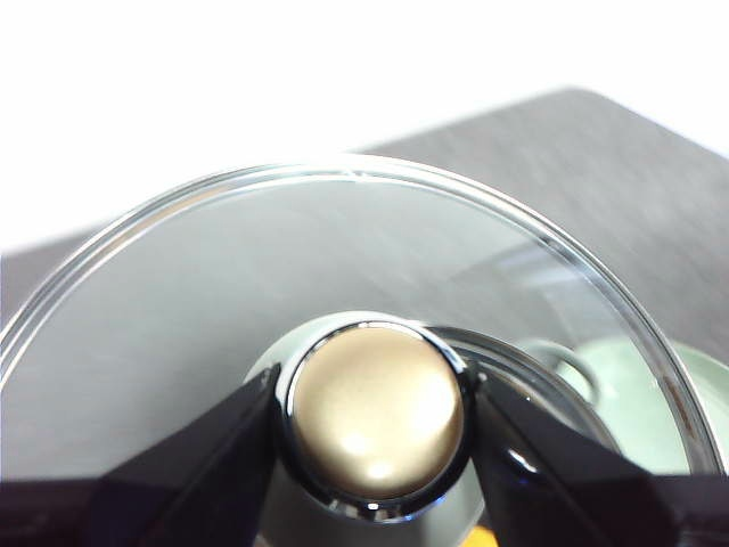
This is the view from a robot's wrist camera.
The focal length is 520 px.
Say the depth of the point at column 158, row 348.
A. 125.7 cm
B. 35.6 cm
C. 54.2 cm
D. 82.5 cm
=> C
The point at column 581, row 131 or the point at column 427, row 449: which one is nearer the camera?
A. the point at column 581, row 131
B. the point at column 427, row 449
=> B
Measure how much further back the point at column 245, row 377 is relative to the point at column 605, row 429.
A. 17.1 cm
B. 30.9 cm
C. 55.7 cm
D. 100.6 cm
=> B
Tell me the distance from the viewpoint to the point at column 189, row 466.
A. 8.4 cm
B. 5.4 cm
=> A
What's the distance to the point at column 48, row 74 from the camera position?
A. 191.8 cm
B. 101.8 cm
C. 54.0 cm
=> C
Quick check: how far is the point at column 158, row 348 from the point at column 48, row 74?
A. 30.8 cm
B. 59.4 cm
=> A
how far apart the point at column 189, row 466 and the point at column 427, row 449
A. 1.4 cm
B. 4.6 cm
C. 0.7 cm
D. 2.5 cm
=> B
